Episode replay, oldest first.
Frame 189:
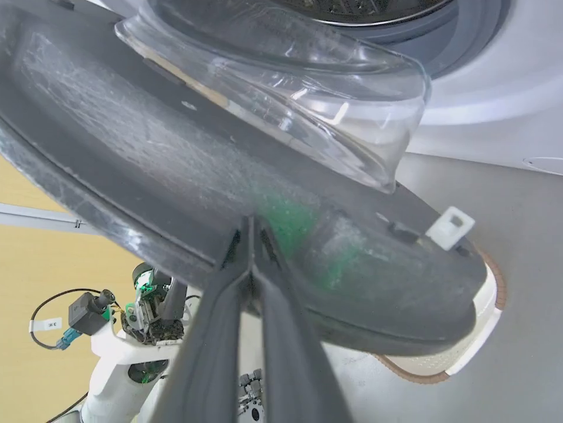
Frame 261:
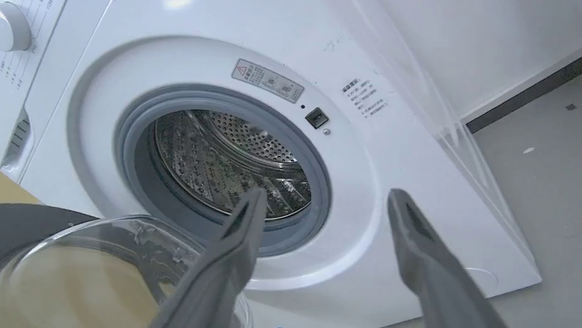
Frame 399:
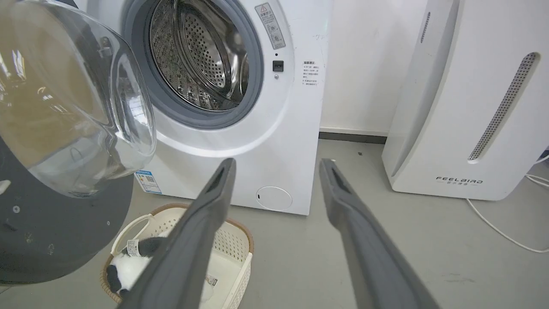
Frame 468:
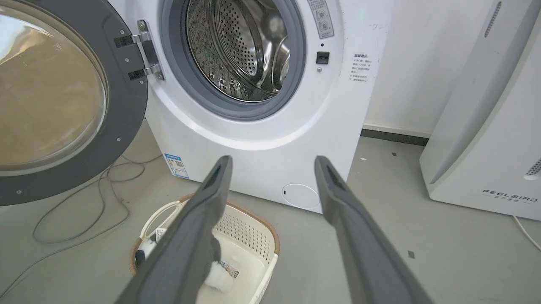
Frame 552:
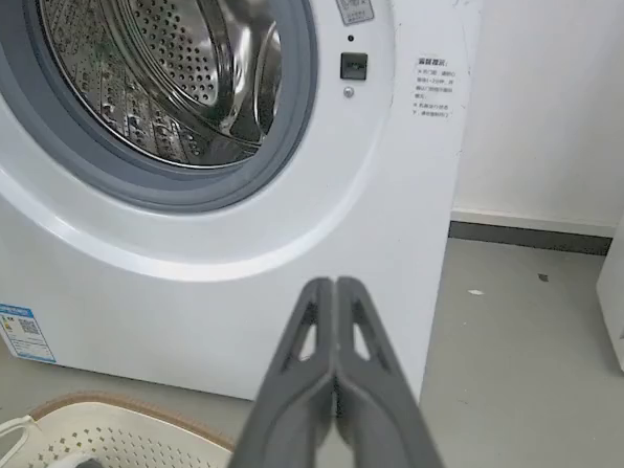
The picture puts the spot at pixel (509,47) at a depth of 853 mm.
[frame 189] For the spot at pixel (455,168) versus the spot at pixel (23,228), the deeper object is the spot at pixel (23,228).
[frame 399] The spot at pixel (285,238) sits 650 mm from the camera.
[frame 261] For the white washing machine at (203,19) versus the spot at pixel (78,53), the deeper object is the spot at pixel (78,53).
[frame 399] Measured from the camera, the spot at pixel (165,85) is 595 mm away.
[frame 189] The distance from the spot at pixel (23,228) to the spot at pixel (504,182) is 1320 mm.
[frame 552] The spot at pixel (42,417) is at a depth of 543 mm.
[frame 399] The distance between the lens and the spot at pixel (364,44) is 804 mm.
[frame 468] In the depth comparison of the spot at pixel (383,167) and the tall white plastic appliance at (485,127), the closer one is the tall white plastic appliance at (485,127).
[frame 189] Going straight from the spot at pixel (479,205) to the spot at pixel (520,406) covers 340 mm.
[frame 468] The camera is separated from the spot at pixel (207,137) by 599 mm.
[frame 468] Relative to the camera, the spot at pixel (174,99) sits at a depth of 575 mm.
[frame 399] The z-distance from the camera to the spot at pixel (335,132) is 1046 mm.
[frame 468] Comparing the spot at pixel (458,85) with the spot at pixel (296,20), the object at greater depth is the spot at pixel (458,85).
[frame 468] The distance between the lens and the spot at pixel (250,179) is 652 mm.
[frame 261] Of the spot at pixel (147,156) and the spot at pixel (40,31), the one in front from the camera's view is the spot at pixel (40,31).
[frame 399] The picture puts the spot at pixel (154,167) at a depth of 675 mm.
